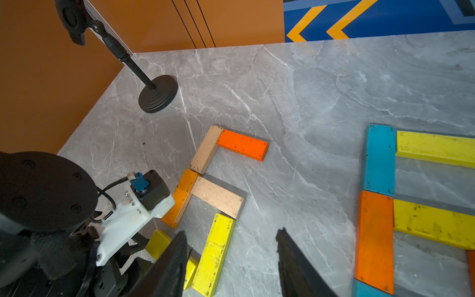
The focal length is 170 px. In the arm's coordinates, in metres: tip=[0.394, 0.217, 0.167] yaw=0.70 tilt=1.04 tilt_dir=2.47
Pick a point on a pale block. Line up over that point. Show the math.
Pale block: at (205, 150)
Spot straight below the gripper: (270, 247)
Gap right in the image ~ -0.100 m
Gap up in the image ~ 0.143 m
Image right, in the arm's axes = (cos(yaw), sin(yaw)) = (cos(0.70), sin(0.70)) = (0.765, 0.644)
Image up, in the arm's axes = (-sin(yaw), cos(yaw)) = (-0.644, 0.765)
Move = gap right * image right + gap up * image up = -0.100 * (0.765, 0.644) + 0.143 * (-0.644, 0.765) = (-0.169, 0.045) m
Goal = tip + move = (0.394, 0.217) + (-0.169, 0.045) = (0.225, 0.262) m
Length of the move = sqrt((-0.169)**2 + 0.045**2) = 0.175 m
Lined up to begin with (within 0.02 m)? 0.175 >= 0.02, so no
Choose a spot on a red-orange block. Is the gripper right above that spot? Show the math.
Red-orange block: at (243, 145)
Spot straight below the gripper: (270, 247)
Gap right in the image ~ -0.029 m
Gap up in the image ~ 0.141 m
Image right, in the arm's axes = (cos(yaw), sin(yaw)) = (cos(0.70), sin(0.70)) = (0.765, 0.644)
Image up, in the arm's axes = (-sin(yaw), cos(yaw)) = (-0.644, 0.765)
Move = gap right * image right + gap up * image up = -0.029 * (0.765, 0.644) + 0.141 * (-0.644, 0.765) = (-0.113, 0.089) m
Goal = tip + move = (0.394, 0.217) + (-0.113, 0.089) = (0.281, 0.306) m
Length of the move = sqrt((-0.113)**2 + 0.089**2) = 0.144 m
Lined up (within 0.02 m)? 0.144 >= 0.02, so no
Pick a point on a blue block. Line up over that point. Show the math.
Blue block: at (379, 159)
Spot straight below the gripper: (270, 247)
Gap right in the image ~ 0.148 m
Gap up in the image ~ 0.089 m
Image right, in the arm's axes = (cos(yaw), sin(yaw)) = (cos(0.70), sin(0.70)) = (0.765, 0.644)
Image up, in the arm's axes = (-sin(yaw), cos(yaw)) = (-0.644, 0.765)
Move = gap right * image right + gap up * image up = 0.148 * (0.765, 0.644) + 0.089 * (-0.644, 0.765) = (0.056, 0.163) m
Goal = tip + move = (0.394, 0.217) + (0.056, 0.163) = (0.450, 0.380) m
Length of the move = sqrt(0.056**2 + 0.163**2) = 0.172 m
Lined up to begin with (within 0.02 m)? 0.172 >= 0.02, so no
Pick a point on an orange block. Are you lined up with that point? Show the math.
Orange block: at (181, 197)
Spot straight below the gripper: (270, 247)
Gap right in the image ~ -0.138 m
Gap up in the image ~ 0.066 m
Image right, in the arm's axes = (cos(yaw), sin(yaw)) = (cos(0.70), sin(0.70)) = (0.765, 0.644)
Image up, in the arm's axes = (-sin(yaw), cos(yaw)) = (-0.644, 0.765)
Move = gap right * image right + gap up * image up = -0.138 * (0.765, 0.644) + 0.066 * (-0.644, 0.765) = (-0.148, -0.038) m
Goal = tip + move = (0.394, 0.217) + (-0.148, -0.038) = (0.246, 0.179) m
Length of the move = sqrt((-0.148)**2 + (-0.038)**2) = 0.153 m
Lined up (within 0.02 m)? 0.153 >= 0.02, so no
